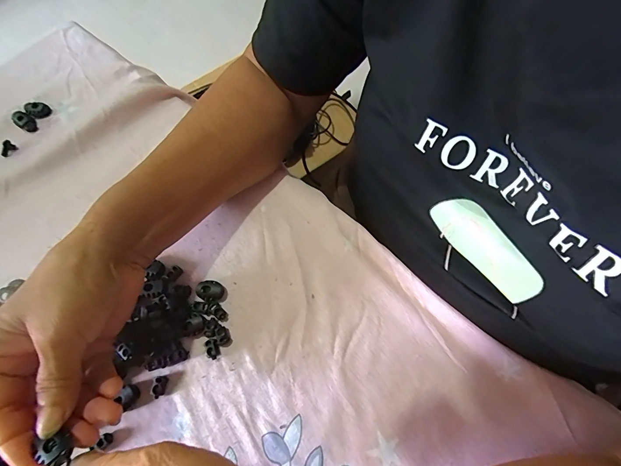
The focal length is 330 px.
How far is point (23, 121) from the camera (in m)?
0.36
